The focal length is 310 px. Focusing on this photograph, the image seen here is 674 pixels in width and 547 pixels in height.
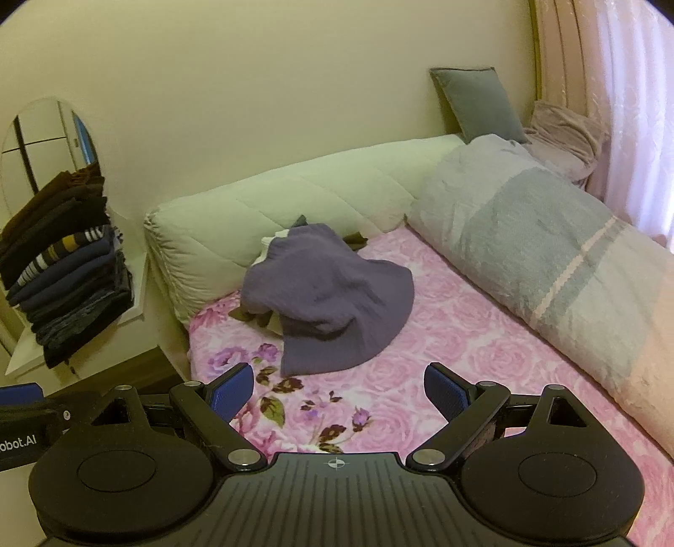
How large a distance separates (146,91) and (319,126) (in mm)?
605

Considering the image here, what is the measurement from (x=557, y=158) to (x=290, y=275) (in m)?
1.369

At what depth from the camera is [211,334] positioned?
776 mm

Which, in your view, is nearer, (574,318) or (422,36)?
(574,318)

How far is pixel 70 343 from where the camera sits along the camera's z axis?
1.956 ft

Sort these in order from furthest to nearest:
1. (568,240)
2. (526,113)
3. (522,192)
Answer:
(526,113), (522,192), (568,240)

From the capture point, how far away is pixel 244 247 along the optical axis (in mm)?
869

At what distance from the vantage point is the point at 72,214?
0.507 m

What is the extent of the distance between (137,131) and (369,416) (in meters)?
0.991

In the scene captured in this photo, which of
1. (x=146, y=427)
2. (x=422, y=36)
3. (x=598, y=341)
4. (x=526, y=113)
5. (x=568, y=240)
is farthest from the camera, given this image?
(x=526, y=113)

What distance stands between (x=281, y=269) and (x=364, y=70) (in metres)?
0.850

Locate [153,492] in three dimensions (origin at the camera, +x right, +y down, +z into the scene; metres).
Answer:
(-0.033, 0.036, 0.041)

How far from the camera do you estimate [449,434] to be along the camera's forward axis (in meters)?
0.066

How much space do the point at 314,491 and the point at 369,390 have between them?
58.1 centimetres

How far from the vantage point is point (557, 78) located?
1.095 meters

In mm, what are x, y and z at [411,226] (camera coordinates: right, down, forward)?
(265, -231, 1074)

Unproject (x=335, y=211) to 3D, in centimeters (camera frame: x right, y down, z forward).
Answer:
(-0.2, -24.5, 94.2)

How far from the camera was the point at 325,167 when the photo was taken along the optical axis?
3.095 feet

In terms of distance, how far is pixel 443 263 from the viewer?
2.953 feet

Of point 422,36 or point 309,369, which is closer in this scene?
point 309,369

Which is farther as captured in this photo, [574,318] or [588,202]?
[588,202]

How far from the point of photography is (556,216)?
2.400 feet

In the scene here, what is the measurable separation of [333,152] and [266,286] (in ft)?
2.170
